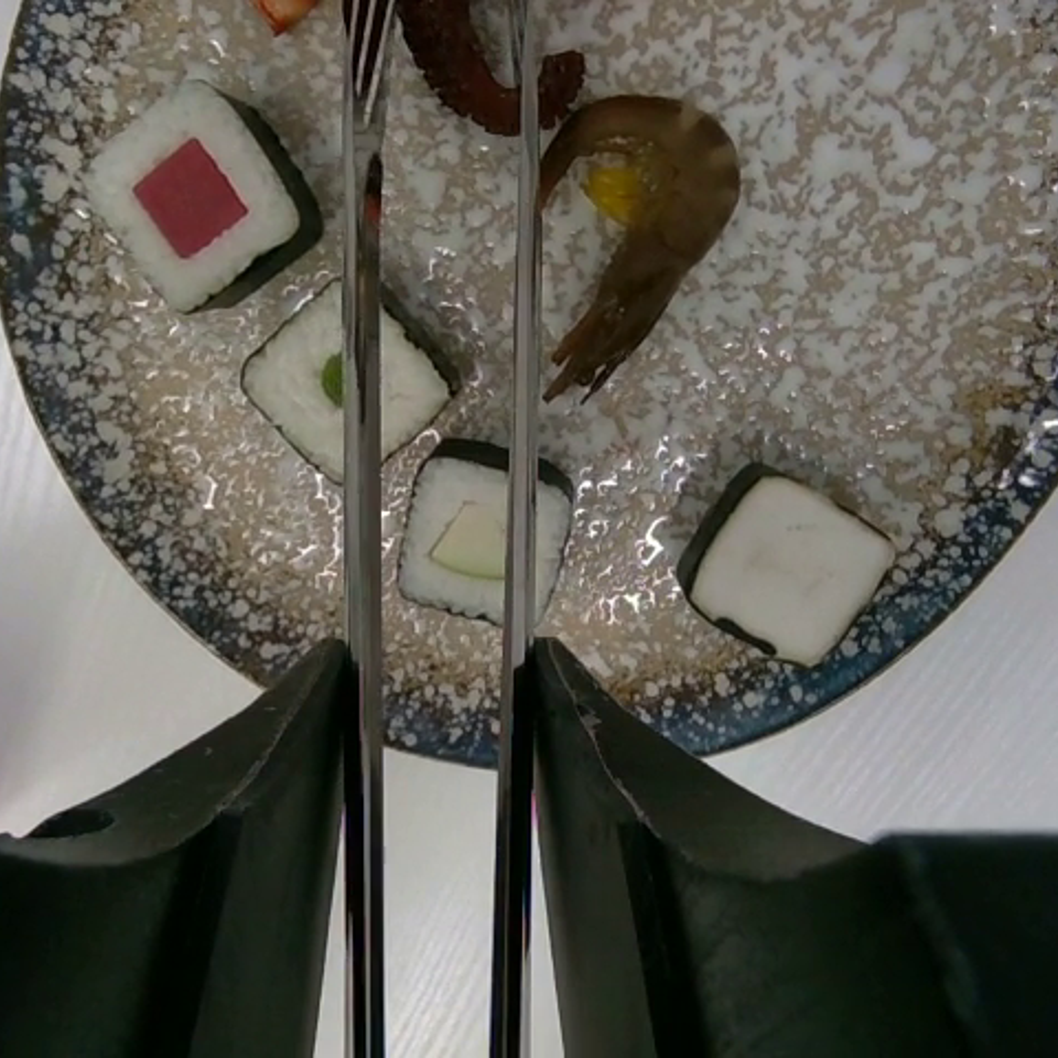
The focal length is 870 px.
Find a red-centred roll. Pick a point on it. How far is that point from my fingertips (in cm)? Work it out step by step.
Where the fingertips would meet: at (438, 653), depth ≈ 14.9 cm
Red-centred roll: at (203, 195), depth ≈ 20.0 cm
Forward = object depth − fingertip depth = 20.0 − 14.9 = 5.1 cm
Right of the fingertips ≈ -5.6 cm
Down from the fingertips ≈ -10.0 cm
Distance = √(forward² + right² + down²) = √(5.1² + (-5.6)² + (-10.0)²) = 12.5 cm
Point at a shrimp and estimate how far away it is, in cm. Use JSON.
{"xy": [649, 199], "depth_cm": 20.7}
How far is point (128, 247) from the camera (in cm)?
20.6
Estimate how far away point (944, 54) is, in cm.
19.3
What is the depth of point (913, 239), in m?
0.207
